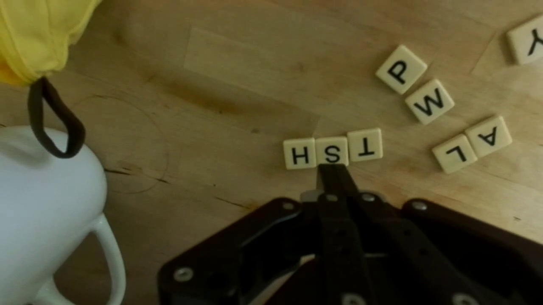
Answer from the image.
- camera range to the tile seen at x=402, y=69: 16.0cm
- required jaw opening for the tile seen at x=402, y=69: 1.9cm
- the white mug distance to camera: 15.7cm
